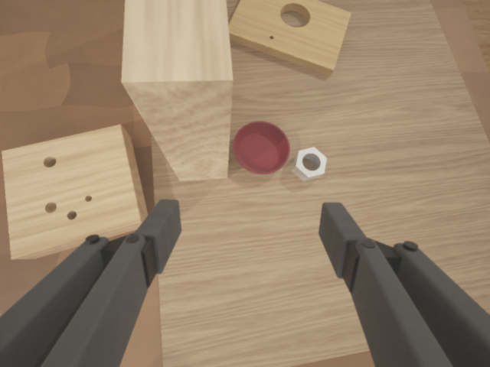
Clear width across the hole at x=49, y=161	9mm
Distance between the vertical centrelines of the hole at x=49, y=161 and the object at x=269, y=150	168mm
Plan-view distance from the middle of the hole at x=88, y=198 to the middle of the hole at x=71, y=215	16mm
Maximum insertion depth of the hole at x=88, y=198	5mm
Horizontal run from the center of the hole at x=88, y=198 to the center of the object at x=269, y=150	144mm
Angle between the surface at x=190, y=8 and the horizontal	0°
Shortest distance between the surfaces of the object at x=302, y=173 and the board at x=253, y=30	92mm
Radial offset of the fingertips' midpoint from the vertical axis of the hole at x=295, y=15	236mm
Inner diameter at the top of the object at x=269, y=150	48mm
